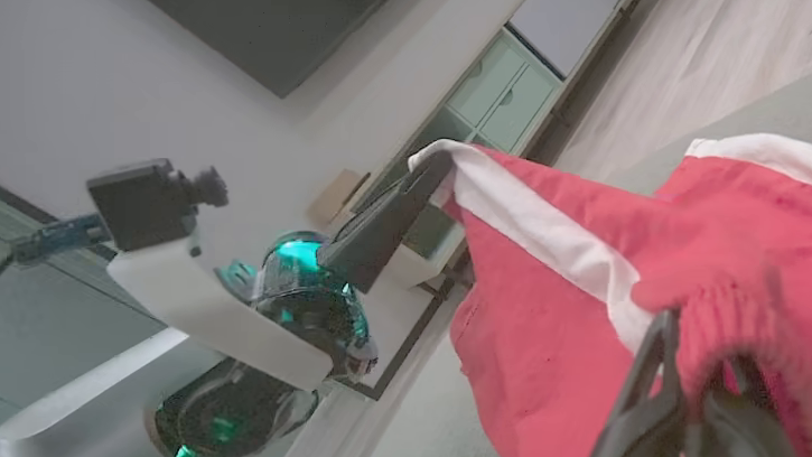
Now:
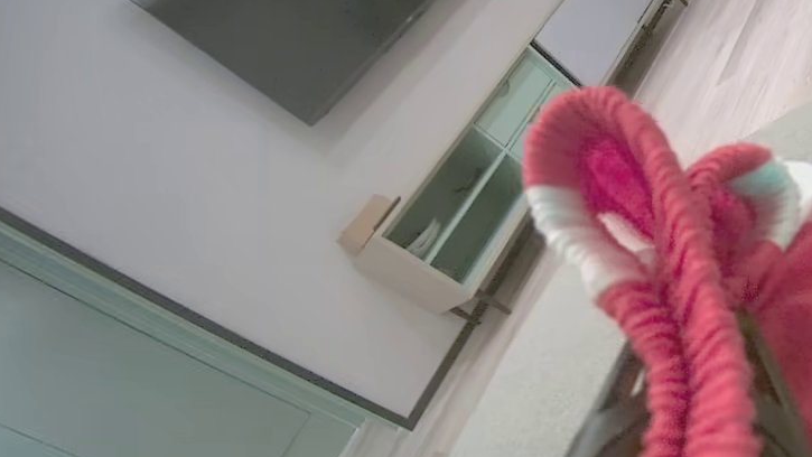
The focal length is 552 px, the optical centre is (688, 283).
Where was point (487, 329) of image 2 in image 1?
[453, 304]
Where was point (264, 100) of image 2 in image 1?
[236, 70]
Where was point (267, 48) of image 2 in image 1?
[239, 18]
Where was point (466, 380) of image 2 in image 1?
[431, 352]
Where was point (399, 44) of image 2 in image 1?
[373, 18]
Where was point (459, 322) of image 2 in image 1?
[427, 296]
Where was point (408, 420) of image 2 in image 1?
[374, 390]
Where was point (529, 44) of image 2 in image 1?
[503, 25]
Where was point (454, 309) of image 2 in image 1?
[421, 285]
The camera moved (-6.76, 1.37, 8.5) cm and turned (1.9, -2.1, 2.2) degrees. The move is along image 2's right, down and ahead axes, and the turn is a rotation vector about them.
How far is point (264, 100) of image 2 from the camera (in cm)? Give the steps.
Same point in image 1: (236, 70)
Lens distortion: too large to triangulate
Estimated depth ≈ 187.3 cm
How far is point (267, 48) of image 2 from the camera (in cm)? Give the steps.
Same point in image 1: (239, 18)
Lens distortion: too large to triangulate
Estimated depth ≈ 184.3 cm
